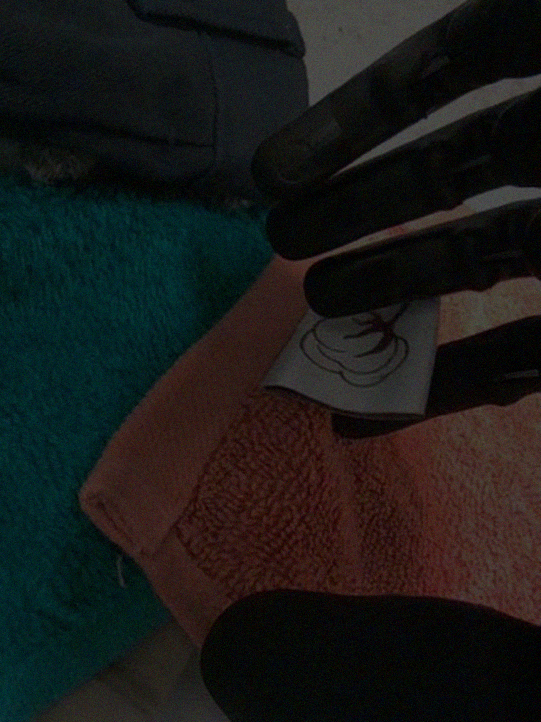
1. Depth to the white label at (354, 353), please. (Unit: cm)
14.5 cm.
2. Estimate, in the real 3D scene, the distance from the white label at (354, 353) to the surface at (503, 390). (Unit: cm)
3.3 cm.
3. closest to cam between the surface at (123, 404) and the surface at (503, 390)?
The surface at (123, 404).
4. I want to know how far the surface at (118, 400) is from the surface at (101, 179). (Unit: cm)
4.5 cm.
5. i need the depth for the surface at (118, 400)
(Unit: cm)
12.2 cm.
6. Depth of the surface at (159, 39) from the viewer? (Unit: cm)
13.6 cm.
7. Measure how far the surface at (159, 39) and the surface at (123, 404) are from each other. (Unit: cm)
7.7 cm.
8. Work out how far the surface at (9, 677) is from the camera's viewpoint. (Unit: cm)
8.8 cm.
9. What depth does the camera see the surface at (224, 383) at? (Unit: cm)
13.7 cm.
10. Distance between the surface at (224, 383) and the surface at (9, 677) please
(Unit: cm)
6.8 cm.
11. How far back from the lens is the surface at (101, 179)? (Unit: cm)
13.1 cm.
